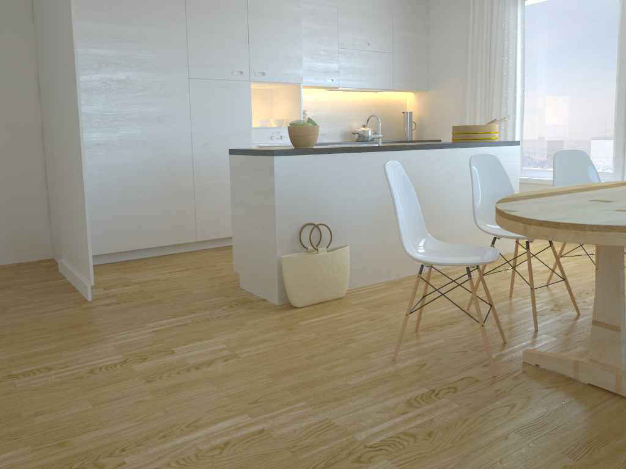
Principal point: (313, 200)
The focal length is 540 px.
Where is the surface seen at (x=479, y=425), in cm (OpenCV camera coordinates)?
(59, 79, 190)

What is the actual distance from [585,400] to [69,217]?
11.1ft

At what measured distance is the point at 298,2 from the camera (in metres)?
5.29

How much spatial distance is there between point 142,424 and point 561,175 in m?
2.94

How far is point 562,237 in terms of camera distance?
1.78 m

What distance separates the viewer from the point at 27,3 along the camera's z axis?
177 inches

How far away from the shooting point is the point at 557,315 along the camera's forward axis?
3024 millimetres

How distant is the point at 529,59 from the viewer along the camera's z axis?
5.64 m

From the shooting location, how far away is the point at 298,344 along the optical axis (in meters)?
2.68

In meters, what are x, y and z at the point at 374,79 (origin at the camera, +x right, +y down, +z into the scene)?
(0.70, -1.38, 6.18)

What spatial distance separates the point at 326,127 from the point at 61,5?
337cm

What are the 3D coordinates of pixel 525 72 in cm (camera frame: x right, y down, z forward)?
(223, -135, 569)

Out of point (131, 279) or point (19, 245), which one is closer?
point (131, 279)

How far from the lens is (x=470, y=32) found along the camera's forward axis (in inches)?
237

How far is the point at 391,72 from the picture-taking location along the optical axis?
6317 millimetres

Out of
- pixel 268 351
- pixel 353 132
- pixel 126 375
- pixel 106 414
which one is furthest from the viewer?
pixel 353 132

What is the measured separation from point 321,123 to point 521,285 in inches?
130

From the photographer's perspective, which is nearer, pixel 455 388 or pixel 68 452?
pixel 68 452

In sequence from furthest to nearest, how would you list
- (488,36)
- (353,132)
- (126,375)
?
(353,132), (488,36), (126,375)

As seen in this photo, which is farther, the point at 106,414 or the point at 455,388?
the point at 455,388

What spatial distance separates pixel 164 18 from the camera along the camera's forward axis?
4.56 meters

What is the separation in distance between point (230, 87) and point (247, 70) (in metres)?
0.24

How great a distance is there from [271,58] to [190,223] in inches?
68.4
